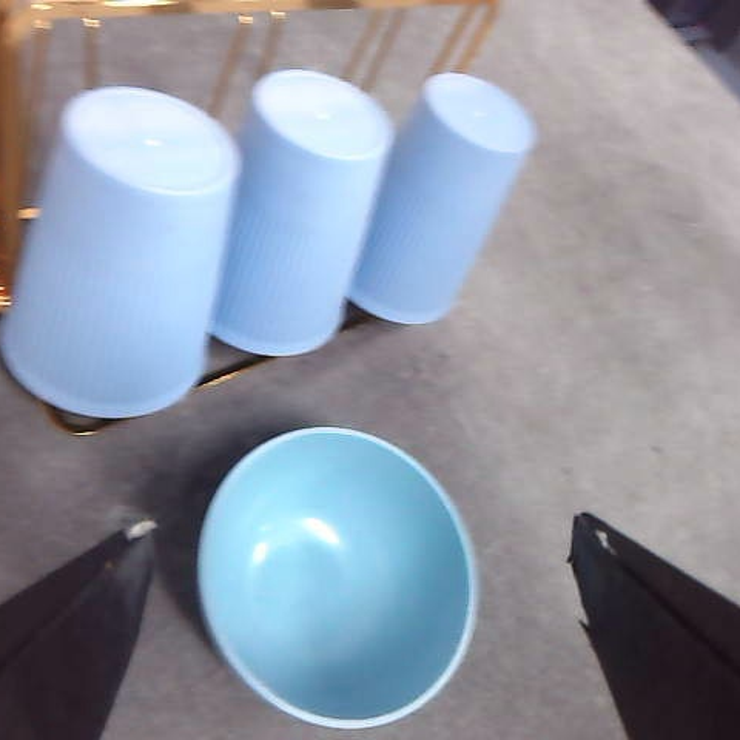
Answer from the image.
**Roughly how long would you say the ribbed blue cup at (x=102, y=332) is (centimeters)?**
12.8

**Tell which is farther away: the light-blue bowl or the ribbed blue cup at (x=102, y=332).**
light-blue bowl

